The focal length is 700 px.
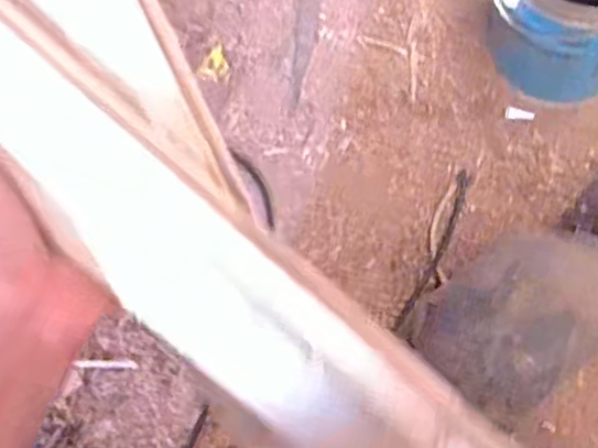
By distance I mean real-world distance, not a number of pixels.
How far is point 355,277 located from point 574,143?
1.036 ft

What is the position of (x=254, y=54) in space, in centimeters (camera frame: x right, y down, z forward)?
(-5.2, -21.9, 91.6)

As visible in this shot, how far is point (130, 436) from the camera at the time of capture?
0.767 metres

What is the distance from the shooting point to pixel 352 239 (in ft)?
2.639

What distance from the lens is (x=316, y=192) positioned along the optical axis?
840mm

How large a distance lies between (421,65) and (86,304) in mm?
659

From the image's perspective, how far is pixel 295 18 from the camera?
0.935 metres

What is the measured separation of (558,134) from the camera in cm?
81.2

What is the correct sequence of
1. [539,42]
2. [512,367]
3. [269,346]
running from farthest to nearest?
[539,42] → [512,367] → [269,346]

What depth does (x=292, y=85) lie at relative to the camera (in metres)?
0.896

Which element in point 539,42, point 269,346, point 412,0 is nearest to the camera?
point 269,346

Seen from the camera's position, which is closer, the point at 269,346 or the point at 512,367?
the point at 269,346

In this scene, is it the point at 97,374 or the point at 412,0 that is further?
the point at 412,0

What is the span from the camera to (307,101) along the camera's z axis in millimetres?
884

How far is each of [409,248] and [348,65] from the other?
0.261m

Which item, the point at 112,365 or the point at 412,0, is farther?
the point at 412,0

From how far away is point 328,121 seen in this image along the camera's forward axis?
871 millimetres

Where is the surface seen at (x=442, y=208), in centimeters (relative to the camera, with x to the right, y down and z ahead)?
(16.9, -1.8, 79.9)

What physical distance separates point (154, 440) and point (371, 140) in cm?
40.7

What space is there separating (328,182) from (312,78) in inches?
5.75

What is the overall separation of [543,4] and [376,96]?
0.241 m

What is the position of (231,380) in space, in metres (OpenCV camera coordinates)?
(-0.027, 0.068, 0.320)

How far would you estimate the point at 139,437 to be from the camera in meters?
0.762
